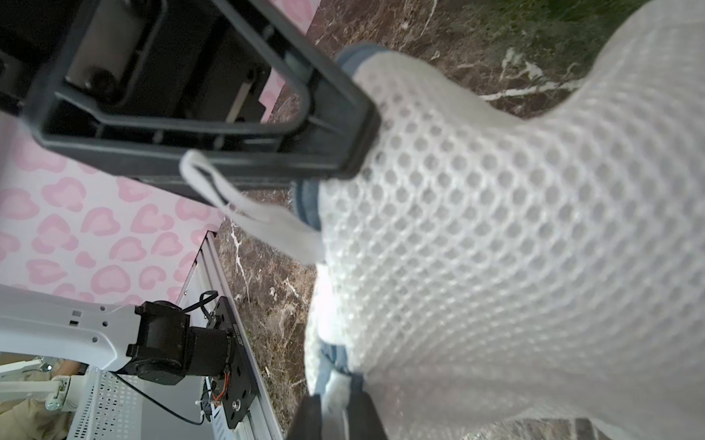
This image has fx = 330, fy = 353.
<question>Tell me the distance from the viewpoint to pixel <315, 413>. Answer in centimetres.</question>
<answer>8.5 centimetres</answer>
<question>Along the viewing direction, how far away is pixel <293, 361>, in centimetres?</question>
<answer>38.5 centimetres</answer>
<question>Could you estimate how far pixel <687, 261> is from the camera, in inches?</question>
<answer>2.6 inches</answer>
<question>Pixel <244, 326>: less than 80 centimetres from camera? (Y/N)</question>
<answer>Y</answer>
